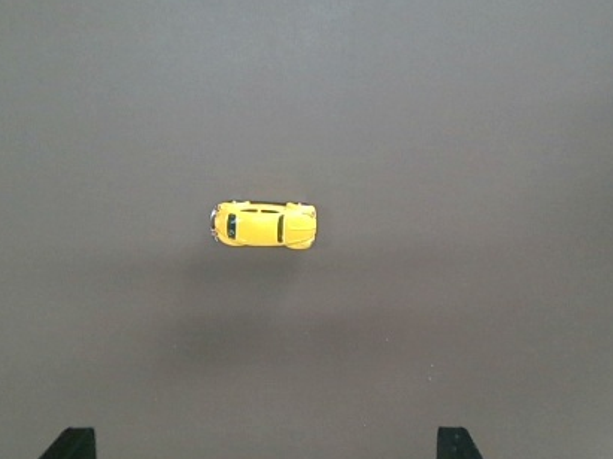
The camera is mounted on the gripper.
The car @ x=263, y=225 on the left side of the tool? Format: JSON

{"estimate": true}

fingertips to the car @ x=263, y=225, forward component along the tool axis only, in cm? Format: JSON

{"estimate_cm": 42.6}

